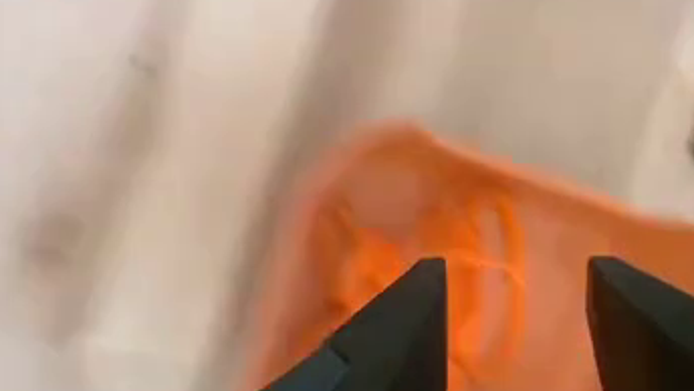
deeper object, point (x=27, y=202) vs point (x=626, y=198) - point (x=626, y=198)
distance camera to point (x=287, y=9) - 21.3 centimetres
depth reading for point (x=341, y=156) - 21.9 centimetres
